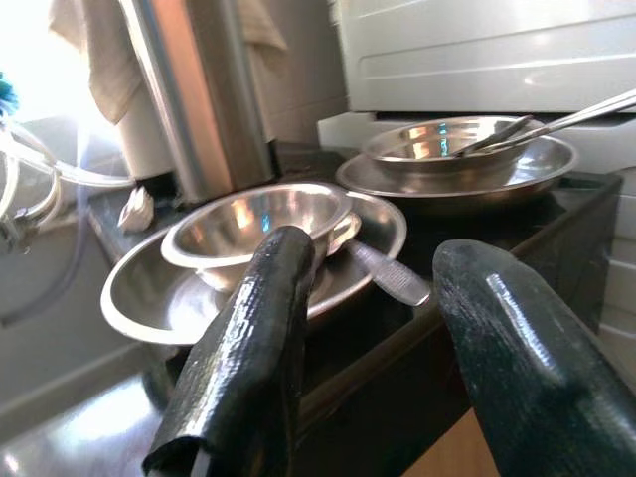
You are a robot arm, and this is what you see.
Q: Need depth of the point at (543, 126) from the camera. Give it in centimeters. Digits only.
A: 31.1
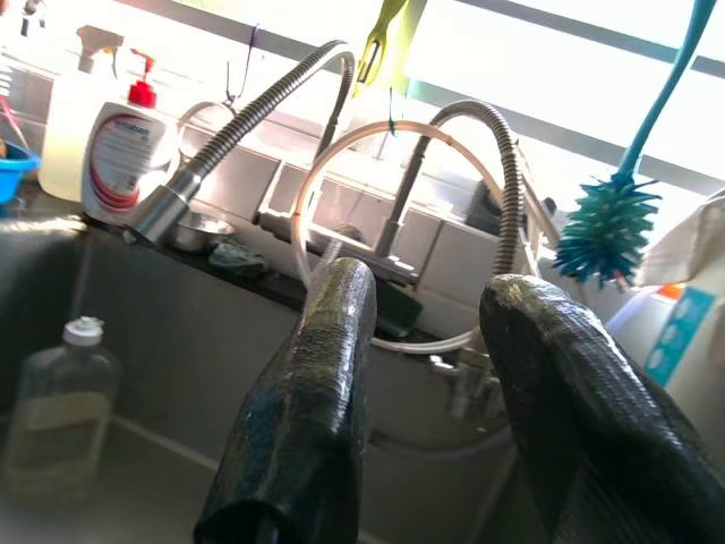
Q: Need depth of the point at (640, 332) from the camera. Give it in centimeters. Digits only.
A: 45.4
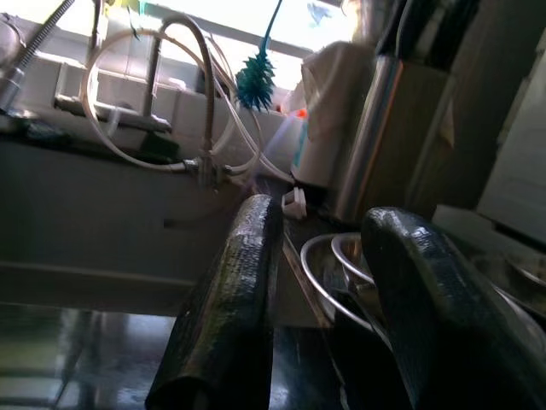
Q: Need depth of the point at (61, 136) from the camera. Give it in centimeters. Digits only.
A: 55.9
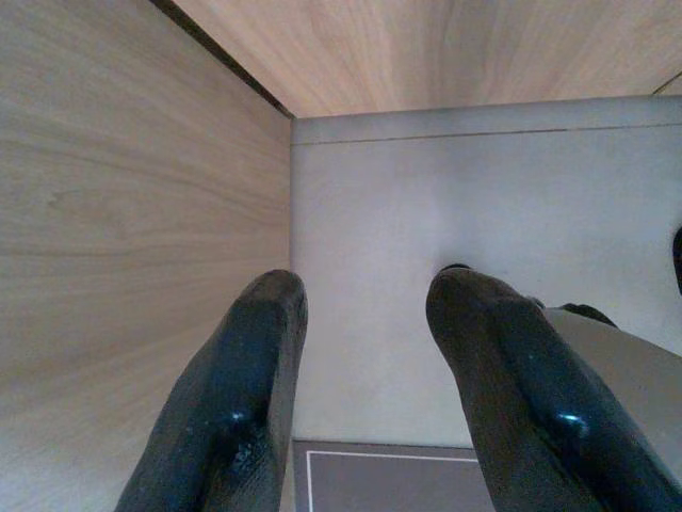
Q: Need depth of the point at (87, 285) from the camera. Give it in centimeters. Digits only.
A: 29.5
